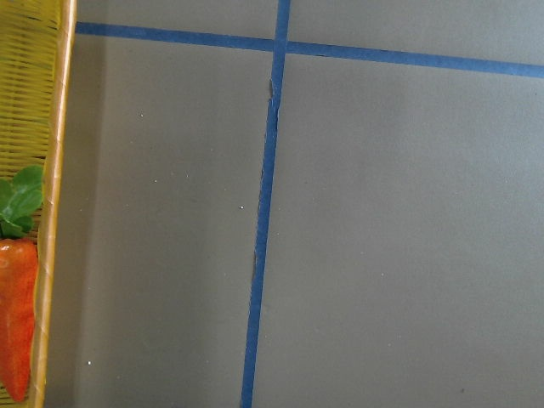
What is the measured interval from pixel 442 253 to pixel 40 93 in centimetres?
37.0

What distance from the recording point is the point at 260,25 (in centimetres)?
33.4

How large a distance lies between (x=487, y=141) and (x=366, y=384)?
0.240m

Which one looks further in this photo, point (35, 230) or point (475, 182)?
point (475, 182)

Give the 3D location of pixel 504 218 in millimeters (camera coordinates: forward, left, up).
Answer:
(346, -204, -13)

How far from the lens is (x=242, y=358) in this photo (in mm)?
351

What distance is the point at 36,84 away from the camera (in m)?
0.326

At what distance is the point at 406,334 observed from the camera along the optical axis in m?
0.351

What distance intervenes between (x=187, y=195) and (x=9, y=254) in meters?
0.142

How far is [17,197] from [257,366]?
0.246 m

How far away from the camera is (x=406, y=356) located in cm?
35.2

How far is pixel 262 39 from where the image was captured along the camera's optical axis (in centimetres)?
33.5

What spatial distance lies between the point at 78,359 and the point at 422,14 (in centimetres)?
42.5

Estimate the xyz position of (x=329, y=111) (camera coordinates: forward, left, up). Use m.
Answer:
(0.339, -0.049, 0.078)

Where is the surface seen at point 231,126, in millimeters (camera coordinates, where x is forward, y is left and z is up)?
(339, 36, 66)

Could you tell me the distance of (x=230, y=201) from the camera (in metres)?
0.343

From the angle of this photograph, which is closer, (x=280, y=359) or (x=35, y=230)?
(x=35, y=230)

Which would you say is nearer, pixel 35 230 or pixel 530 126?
pixel 35 230

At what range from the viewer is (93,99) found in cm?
33.5

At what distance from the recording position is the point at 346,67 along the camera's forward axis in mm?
337

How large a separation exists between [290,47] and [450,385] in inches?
13.07
